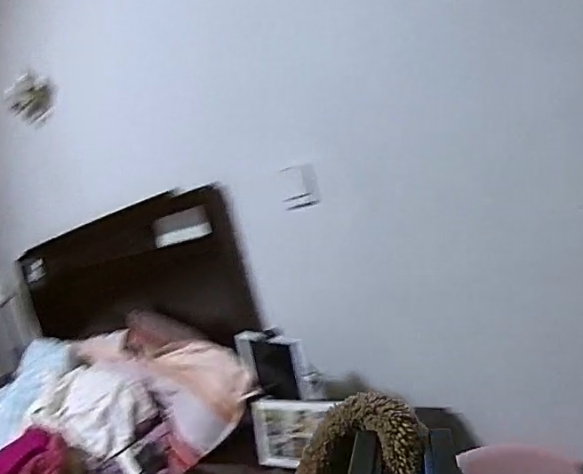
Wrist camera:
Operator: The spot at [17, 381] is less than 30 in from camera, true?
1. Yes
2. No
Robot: 2.
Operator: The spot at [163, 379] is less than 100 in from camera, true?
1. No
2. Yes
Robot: 2.
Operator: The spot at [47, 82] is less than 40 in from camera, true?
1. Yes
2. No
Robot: 2.
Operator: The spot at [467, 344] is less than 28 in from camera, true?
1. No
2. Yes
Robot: 1.
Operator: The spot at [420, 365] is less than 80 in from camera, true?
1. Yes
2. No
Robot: 1.
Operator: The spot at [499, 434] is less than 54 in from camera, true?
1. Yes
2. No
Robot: 1.
